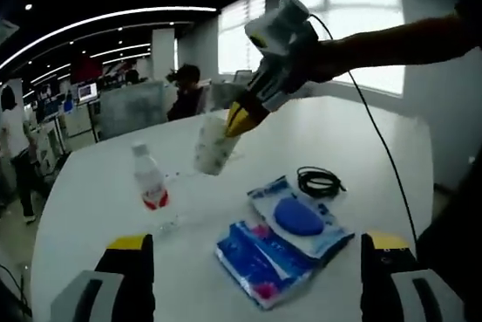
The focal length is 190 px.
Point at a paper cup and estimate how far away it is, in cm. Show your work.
Pixel: (213, 149)
Opposite edges: (198, 139), (231, 154)
Span in pixels = sqrt((231 - 198)^2 + (154 - 139)^2) = 36 px
Real span ≈ 5.5 cm
Depth = focal length * real span / span in pixels = 190 * 5.5 / 36 = 29.0 cm
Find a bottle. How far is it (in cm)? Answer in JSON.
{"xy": [149, 178], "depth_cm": 25.2}
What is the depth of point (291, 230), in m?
0.304
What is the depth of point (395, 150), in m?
0.626
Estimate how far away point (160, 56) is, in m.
4.459
